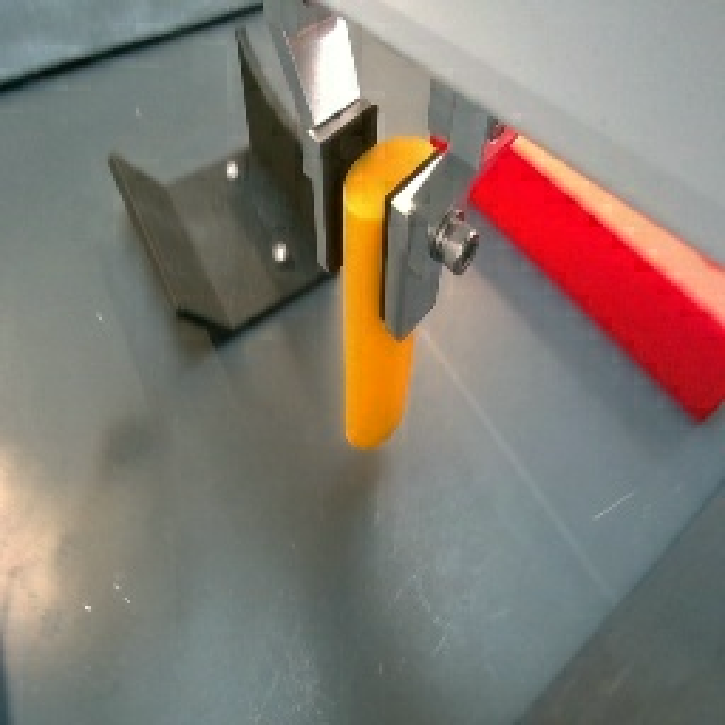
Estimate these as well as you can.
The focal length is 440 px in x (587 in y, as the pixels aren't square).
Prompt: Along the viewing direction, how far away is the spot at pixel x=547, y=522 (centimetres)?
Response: Relative to the camera, the spot at pixel x=547, y=522 sits at a depth of 22.5 cm.

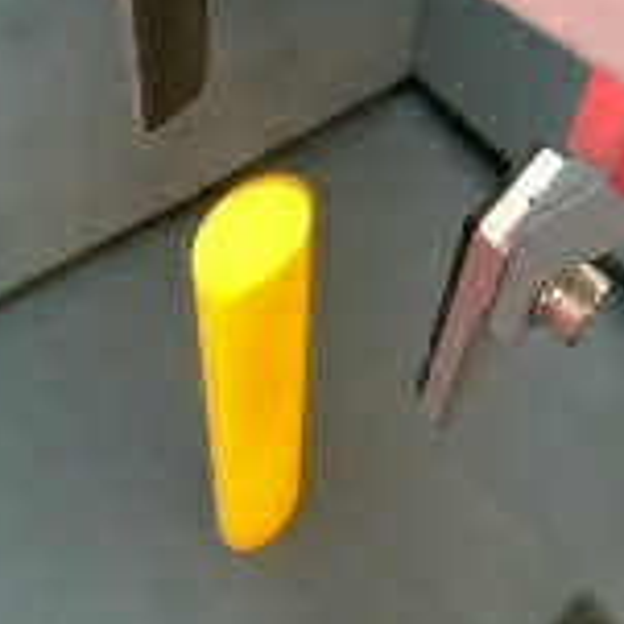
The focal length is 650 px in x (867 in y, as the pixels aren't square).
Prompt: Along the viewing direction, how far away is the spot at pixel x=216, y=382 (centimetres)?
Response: Relative to the camera, the spot at pixel x=216, y=382 sits at a depth of 17.0 cm.

